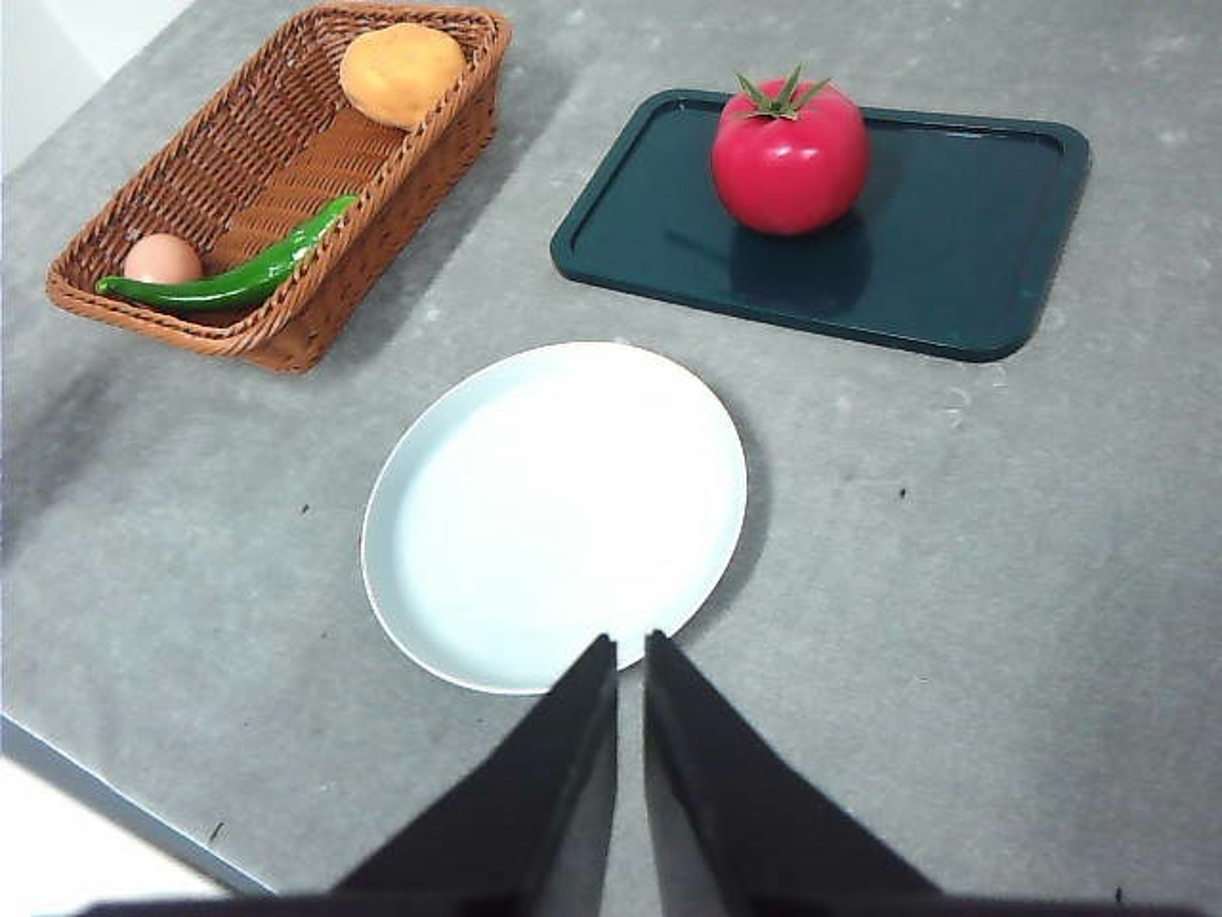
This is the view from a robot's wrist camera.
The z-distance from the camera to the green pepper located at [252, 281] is 50 cm.
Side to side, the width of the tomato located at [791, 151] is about 8 cm.
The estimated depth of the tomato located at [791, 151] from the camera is 42 cm.
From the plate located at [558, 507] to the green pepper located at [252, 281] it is 24 cm.
